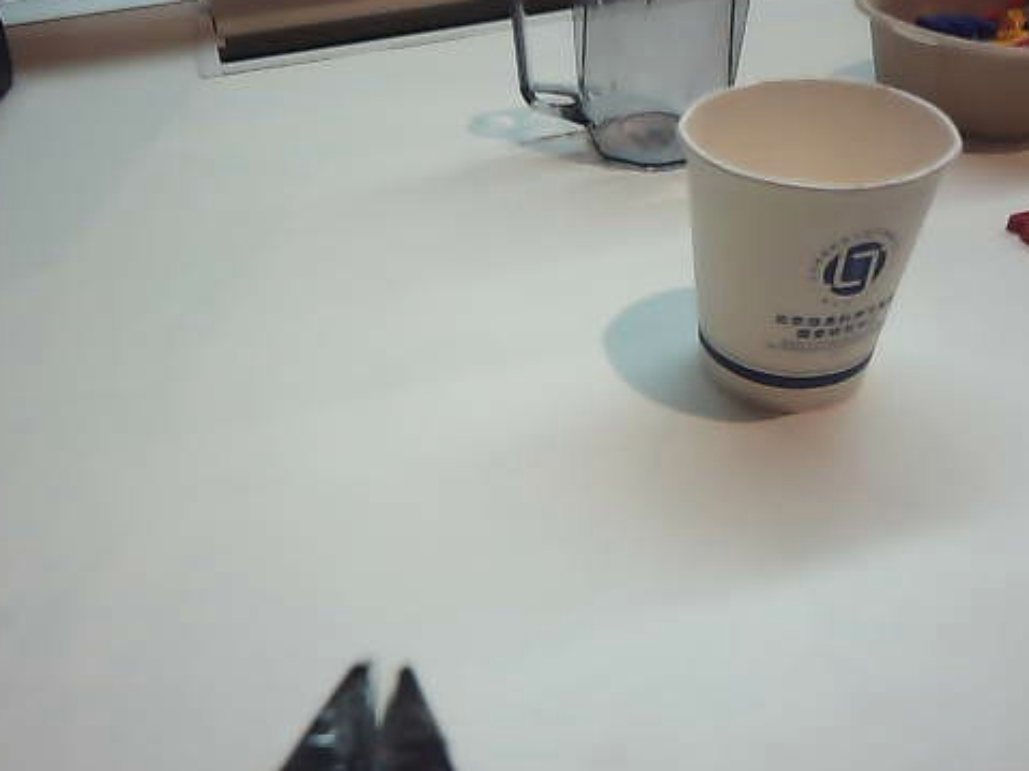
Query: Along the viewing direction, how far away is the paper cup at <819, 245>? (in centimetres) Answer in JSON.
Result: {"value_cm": 27.2}
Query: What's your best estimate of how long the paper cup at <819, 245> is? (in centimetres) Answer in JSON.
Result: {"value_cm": 10.1}
